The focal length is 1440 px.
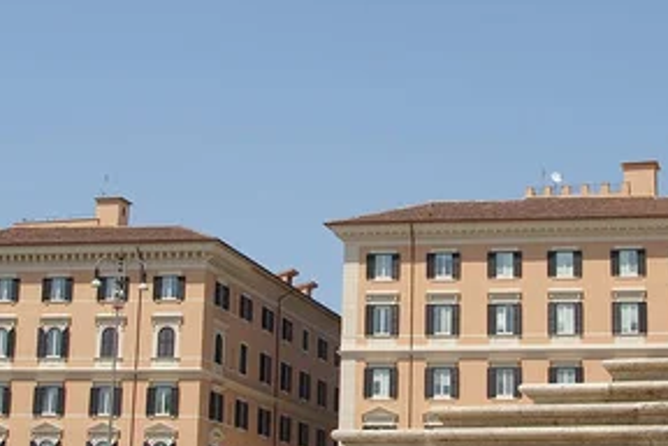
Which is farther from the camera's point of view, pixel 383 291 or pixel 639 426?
pixel 383 291

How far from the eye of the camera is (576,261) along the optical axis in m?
67.2

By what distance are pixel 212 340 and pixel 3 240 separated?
38.6ft

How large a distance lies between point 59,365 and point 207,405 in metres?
7.64

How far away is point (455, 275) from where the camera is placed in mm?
68199

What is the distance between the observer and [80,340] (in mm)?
71067

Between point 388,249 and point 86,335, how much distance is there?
1536 cm

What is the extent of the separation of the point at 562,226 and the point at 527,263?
94.4 inches

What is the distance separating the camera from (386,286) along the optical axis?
226ft

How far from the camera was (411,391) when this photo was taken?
67250 mm

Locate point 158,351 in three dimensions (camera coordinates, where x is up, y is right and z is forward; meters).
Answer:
(-6.24, -8.47, 70.34)

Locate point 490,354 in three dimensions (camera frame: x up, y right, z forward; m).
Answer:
(-6.10, 7.28, 66.83)

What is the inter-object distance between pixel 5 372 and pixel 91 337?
15.1ft

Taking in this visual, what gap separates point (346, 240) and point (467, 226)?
19.6 ft

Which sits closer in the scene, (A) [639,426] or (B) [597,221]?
(A) [639,426]

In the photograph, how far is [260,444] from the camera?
75.7 metres

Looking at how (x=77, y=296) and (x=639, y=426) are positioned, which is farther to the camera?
(x=77, y=296)

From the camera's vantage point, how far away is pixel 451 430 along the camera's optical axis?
10892 millimetres

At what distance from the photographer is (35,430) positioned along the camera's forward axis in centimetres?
7023

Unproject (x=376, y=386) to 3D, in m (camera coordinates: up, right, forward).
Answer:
(-7.70, 2.03, 67.88)

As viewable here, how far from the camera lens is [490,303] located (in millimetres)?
67447
